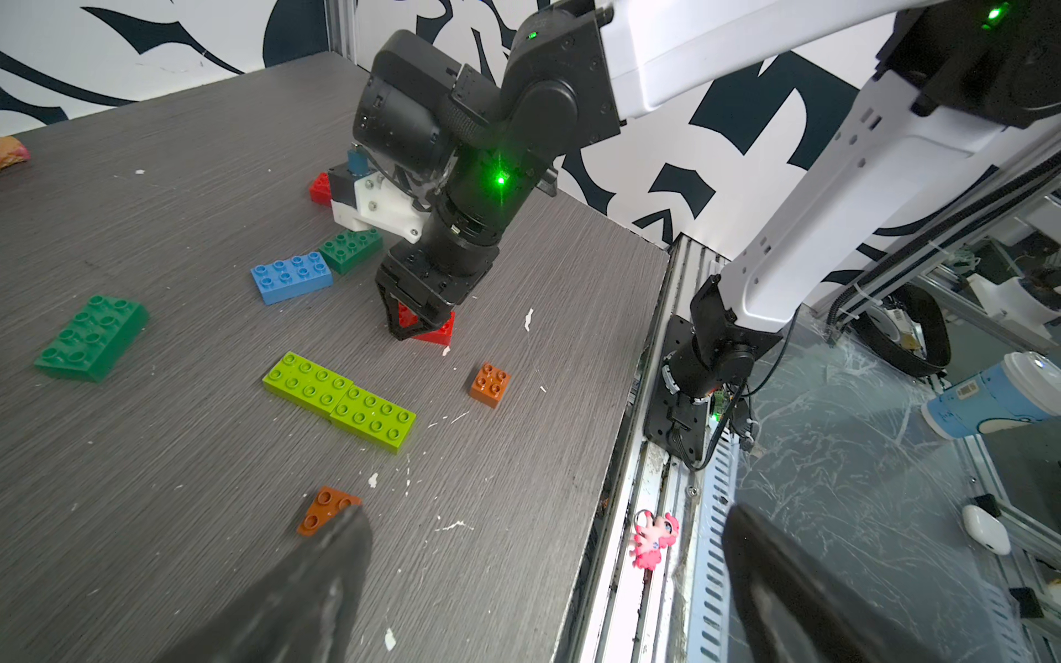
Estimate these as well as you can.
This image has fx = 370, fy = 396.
- Figure out the length of the lime brick at (300, 380). (Unit: mm)
- 63 mm
- Of the orange-brown brick at (492, 380) and the lime brick at (300, 380), which one is farther from the camera?
- the orange-brown brick
